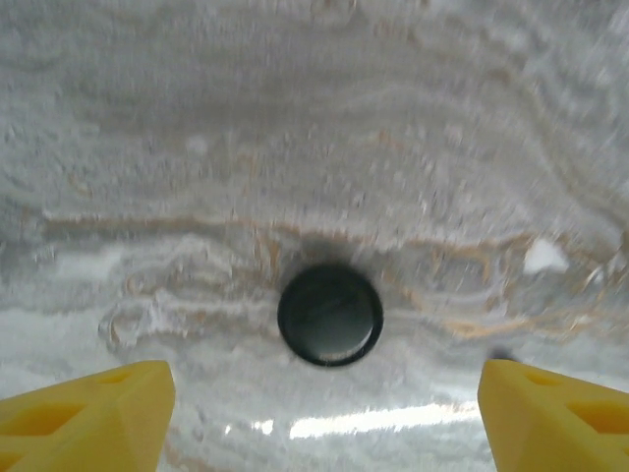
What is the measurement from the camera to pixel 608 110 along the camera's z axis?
7.28 inches

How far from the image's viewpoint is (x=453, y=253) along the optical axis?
190mm

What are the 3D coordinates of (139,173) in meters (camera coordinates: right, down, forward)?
(-0.090, -0.031, 0.192)

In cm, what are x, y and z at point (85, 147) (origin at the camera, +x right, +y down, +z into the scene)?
(-11.7, -4.5, 19.1)

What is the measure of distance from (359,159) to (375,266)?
5.3cm

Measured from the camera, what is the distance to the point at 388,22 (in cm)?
18.5

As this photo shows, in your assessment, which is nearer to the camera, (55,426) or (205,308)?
(55,426)

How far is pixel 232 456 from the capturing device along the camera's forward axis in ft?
0.649

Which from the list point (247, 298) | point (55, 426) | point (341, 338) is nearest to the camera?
point (55, 426)

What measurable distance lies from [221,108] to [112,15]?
0.071 m

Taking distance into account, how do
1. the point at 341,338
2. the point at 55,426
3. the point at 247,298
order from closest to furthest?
the point at 55,426
the point at 341,338
the point at 247,298

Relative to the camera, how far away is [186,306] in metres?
0.194

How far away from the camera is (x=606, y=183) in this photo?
0.612ft

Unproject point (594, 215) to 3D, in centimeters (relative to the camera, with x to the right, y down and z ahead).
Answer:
(13.5, -1.0, 18.8)

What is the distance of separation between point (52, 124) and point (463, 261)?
0.709 feet

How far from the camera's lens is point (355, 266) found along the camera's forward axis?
0.629 ft

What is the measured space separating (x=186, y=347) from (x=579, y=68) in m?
0.238

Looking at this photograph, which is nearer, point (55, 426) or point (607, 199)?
point (55, 426)

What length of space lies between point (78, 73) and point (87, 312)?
120mm

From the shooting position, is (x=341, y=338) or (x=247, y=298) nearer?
(x=341, y=338)

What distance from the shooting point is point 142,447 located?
79 millimetres

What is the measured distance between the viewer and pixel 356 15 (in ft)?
0.608

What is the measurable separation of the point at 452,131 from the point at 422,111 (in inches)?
0.70
